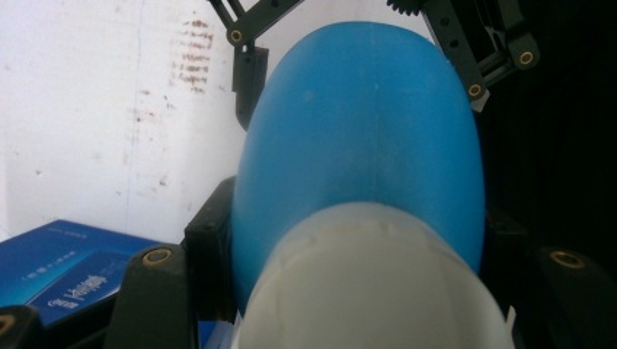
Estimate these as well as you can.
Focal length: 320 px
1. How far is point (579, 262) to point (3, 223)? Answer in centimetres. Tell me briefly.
Around 55.9cm.
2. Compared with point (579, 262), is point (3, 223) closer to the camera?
nope
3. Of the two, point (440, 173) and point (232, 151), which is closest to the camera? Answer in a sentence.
Point (440, 173) is the nearer one.
